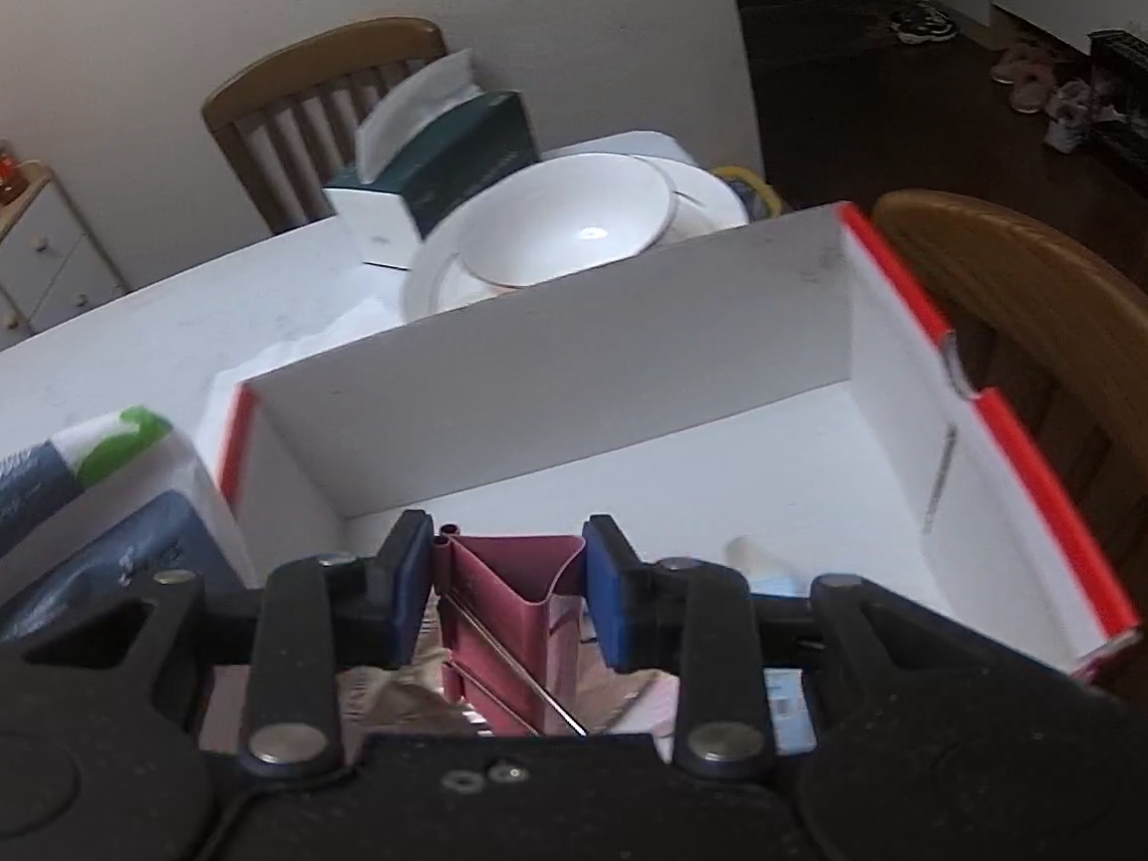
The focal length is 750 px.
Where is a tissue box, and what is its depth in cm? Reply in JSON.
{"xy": [473, 144], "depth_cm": 52.9}
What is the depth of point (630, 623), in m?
0.10
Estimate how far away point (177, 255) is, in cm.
136.4
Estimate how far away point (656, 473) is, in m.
0.35
